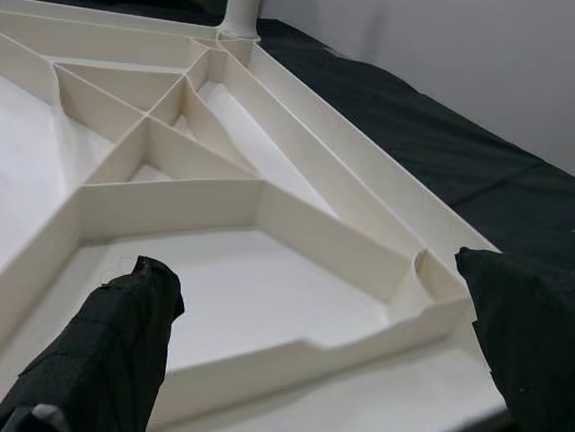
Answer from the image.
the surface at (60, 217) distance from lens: 204 mm
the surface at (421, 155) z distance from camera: 470 mm
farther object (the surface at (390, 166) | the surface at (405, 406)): the surface at (390, 166)
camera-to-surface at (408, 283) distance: 230 mm
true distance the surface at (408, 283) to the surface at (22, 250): 177 mm
